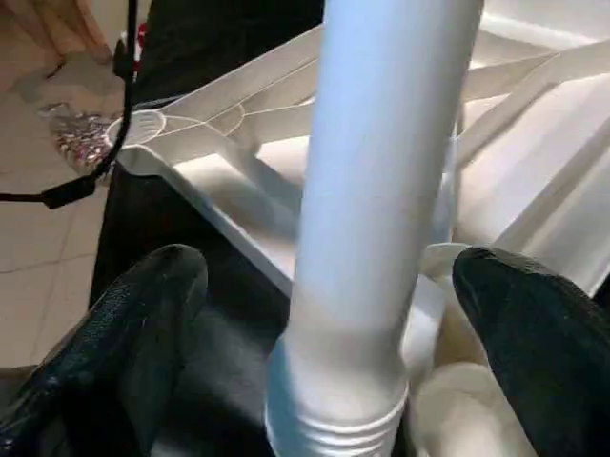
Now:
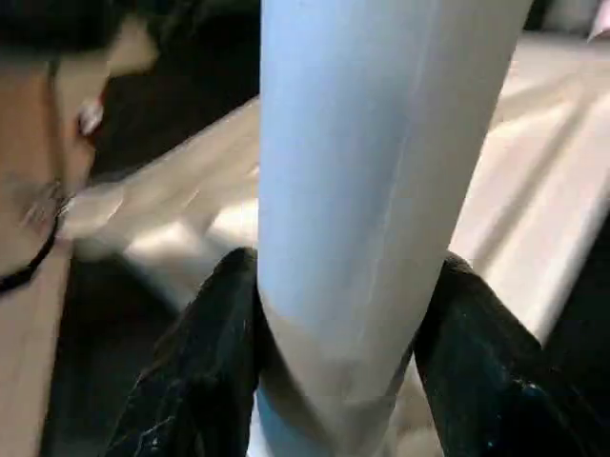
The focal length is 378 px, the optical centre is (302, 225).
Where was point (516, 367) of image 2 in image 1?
on the gripper
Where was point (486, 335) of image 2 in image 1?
on the gripper
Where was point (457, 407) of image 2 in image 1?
on the gripper
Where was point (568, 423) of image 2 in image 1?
on the gripper
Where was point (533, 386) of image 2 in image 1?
on the gripper
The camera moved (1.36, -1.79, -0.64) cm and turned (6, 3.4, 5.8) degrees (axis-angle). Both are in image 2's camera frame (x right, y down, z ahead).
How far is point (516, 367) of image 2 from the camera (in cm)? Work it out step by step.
Match in image 1: it moves with the camera, so can't triangulate
Depth ~ 6.2 cm
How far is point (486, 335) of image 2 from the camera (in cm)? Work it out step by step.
Match in image 1: it moves with the camera, so can't triangulate
Depth ~ 6.8 cm
